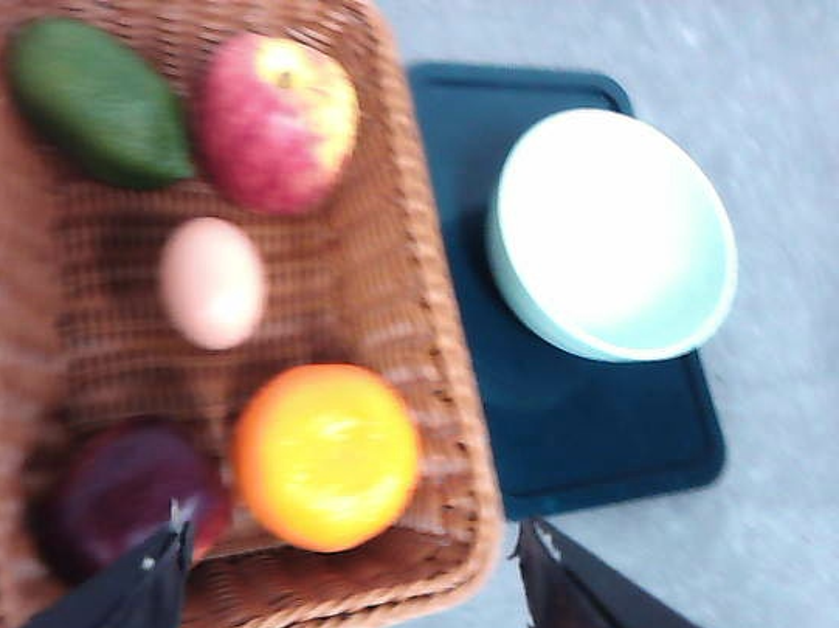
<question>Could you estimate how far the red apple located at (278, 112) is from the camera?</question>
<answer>About 11.5 inches</answer>
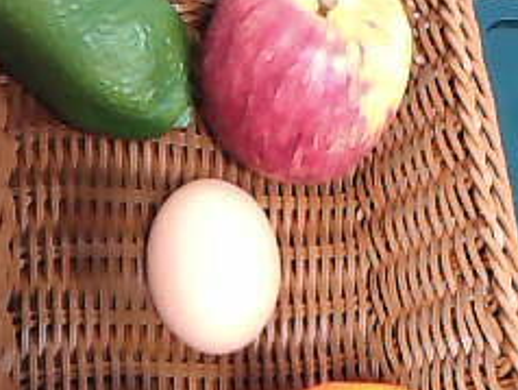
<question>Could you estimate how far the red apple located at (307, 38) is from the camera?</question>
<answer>About 12.3 inches</answer>
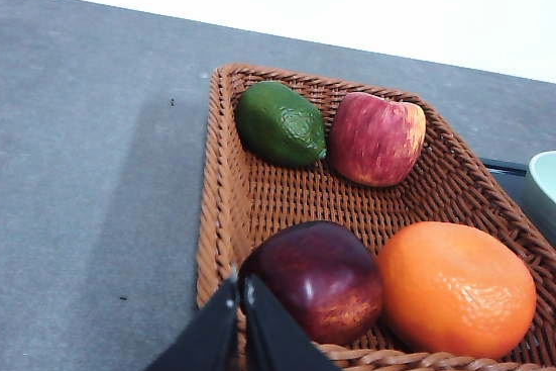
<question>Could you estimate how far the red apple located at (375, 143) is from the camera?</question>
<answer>About 13.2 inches</answer>
